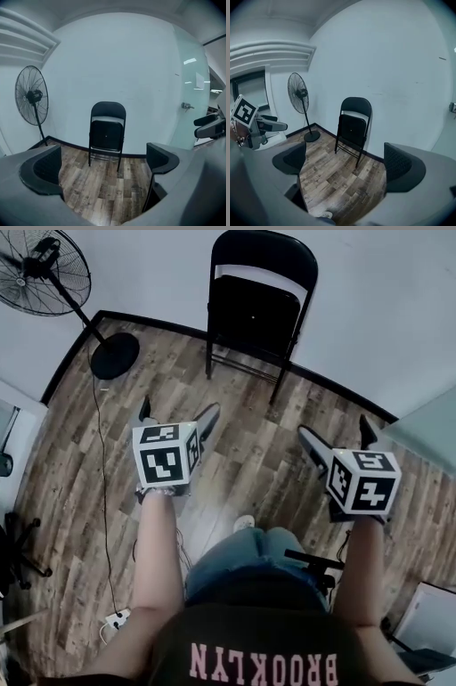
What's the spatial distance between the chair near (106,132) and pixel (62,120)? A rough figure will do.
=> Around 0.84 meters.
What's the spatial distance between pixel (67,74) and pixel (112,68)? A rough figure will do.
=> Around 0.67 meters.
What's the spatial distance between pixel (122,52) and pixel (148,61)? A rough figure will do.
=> Around 0.36 meters.
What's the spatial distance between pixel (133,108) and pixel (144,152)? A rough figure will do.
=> Around 0.81 meters.
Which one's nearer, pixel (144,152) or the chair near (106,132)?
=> The chair near (106,132).
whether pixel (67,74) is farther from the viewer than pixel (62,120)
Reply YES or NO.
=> NO.
